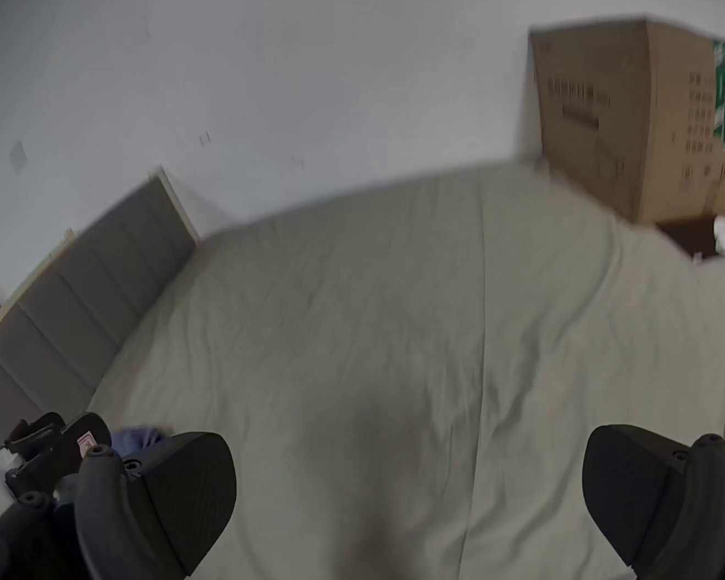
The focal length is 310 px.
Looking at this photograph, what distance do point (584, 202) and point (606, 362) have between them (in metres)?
0.516

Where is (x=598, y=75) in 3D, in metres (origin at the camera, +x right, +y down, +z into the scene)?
(0.543, -0.520, 0.481)

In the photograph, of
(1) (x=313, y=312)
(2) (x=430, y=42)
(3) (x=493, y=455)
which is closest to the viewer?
(3) (x=493, y=455)

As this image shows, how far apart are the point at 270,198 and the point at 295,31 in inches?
25.38

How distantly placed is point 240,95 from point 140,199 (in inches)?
20.94

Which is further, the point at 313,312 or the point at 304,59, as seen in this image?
the point at 304,59

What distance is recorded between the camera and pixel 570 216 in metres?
0.630

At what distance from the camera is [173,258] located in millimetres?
1129

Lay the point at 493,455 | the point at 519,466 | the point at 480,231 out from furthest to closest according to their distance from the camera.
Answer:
1. the point at 480,231
2. the point at 493,455
3. the point at 519,466

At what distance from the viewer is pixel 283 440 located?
0.427 m

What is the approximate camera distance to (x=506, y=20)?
711 millimetres

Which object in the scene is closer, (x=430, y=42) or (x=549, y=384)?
(x=549, y=384)

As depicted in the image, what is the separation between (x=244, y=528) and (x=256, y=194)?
1.144m

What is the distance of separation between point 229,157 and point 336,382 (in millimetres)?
1024

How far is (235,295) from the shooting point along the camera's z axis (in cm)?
78.9

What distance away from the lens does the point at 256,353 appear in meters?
0.591

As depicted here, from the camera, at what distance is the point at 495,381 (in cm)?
39.5

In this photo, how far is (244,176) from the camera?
115.0cm

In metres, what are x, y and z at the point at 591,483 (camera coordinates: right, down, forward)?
(0.068, 0.062, 0.067)

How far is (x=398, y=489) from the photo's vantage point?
0.328m

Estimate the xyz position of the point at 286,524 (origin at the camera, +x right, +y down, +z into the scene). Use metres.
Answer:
(-0.108, 0.298, 0.327)

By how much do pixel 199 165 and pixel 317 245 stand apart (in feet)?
2.335

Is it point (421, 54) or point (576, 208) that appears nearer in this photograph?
point (576, 208)
